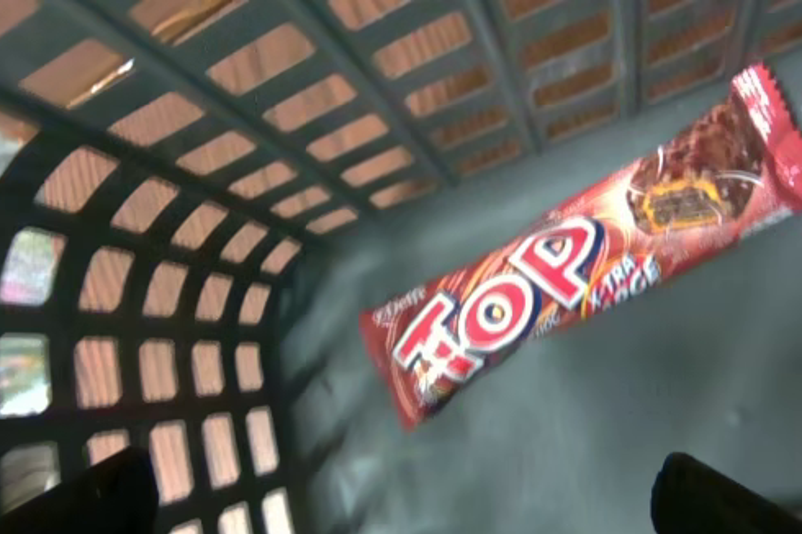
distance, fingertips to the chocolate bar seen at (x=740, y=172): 16.6 centimetres
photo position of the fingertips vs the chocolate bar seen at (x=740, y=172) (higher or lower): lower
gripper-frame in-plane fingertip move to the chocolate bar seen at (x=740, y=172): right by 11.6 centimetres; up by 2.9 centimetres
